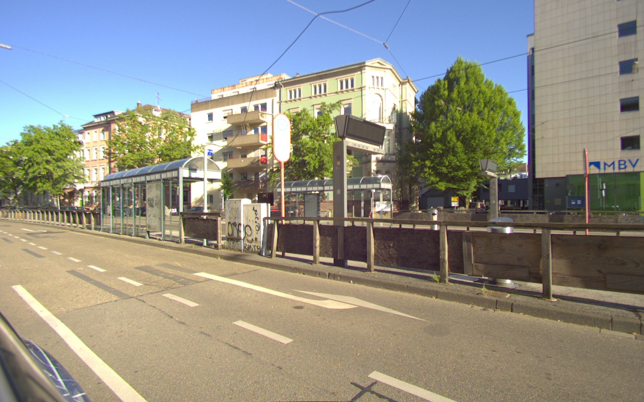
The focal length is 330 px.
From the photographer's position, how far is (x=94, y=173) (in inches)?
2345

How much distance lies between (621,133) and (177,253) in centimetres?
3746

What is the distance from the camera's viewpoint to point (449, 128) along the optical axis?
29944mm

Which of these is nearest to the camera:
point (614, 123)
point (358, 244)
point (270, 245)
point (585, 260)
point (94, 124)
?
point (585, 260)

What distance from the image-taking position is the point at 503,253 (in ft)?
16.4

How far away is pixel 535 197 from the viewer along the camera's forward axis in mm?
45691

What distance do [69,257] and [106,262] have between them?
207 cm

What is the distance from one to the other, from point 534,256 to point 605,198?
30006mm

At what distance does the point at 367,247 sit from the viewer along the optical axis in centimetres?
650

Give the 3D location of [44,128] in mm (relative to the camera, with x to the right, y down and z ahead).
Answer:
(-44495, -11316, 54534)

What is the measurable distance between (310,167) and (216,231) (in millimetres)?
22648

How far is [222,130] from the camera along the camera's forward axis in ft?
148

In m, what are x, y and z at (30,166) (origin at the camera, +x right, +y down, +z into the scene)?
(-44.36, -4.98, 51.79)

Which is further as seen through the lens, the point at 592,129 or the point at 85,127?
the point at 85,127

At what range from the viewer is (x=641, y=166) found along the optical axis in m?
28.7

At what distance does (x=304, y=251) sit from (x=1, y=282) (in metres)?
6.07

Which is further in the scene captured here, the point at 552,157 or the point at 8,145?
the point at 8,145

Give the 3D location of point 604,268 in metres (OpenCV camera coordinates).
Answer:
(3.62, 0.84, 4.22)

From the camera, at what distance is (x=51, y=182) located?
5506cm

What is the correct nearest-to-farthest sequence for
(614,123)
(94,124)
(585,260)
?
(585,260) → (614,123) → (94,124)

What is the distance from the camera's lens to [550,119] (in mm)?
33039

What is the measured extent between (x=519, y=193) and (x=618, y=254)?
68672 mm

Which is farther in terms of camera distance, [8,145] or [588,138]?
[8,145]
